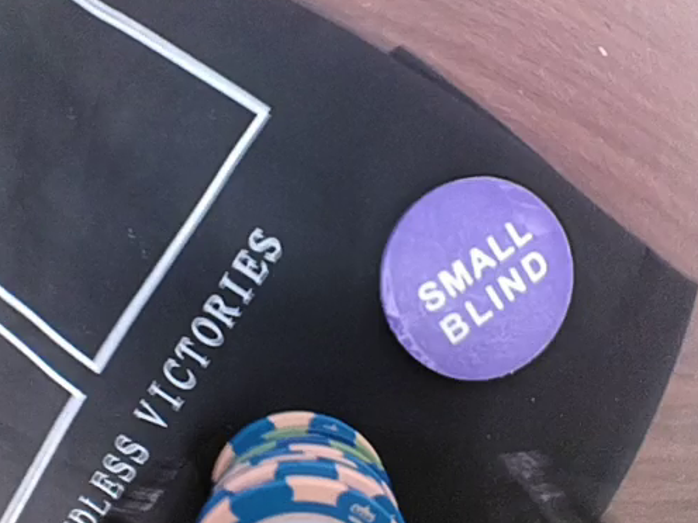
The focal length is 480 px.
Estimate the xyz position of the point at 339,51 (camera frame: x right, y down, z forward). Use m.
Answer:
(-0.002, -0.052, 0.110)

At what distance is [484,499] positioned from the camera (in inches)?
4.17

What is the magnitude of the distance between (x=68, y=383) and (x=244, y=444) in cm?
4.3

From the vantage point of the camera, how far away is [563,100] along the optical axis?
0.132 meters

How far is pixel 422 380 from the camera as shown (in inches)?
4.19

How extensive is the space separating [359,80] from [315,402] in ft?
0.249

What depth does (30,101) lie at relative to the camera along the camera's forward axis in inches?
3.81

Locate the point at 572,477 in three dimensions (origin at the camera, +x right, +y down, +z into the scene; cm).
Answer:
(4.3, 4.2, 7.9)

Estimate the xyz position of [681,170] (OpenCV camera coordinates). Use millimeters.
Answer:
(118, -30, 139)

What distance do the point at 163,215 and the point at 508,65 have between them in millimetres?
106

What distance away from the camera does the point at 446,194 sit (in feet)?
0.349

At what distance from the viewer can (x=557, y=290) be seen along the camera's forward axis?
0.108 metres

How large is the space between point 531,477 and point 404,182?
0.081 meters

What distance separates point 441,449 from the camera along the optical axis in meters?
0.106

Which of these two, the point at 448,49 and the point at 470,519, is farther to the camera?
the point at 448,49

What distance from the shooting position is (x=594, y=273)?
116mm

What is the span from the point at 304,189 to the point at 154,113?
40mm

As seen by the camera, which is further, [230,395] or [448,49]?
[448,49]

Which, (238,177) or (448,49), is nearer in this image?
(238,177)

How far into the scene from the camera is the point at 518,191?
107 millimetres

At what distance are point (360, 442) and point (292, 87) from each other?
83mm
